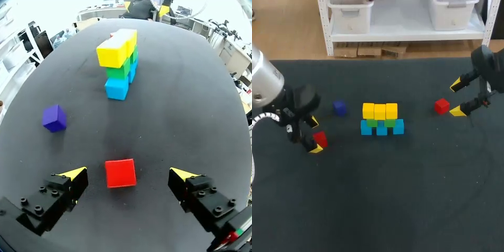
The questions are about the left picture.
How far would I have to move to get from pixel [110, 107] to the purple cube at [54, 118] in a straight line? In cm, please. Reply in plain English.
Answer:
About 9.1cm, straight-line.
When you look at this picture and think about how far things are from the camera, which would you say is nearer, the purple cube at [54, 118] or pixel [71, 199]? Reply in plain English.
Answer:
Pixel [71, 199] is closer to the camera.
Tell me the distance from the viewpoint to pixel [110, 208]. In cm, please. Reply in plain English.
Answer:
Pixel [110, 208] sits about 11.9cm away.
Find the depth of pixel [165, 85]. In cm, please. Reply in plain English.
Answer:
Close to 20.3cm.
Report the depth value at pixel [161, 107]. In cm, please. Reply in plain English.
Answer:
Looks like 18.1cm.
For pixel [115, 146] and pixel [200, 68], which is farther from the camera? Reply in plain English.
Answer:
Pixel [200, 68] is further away.
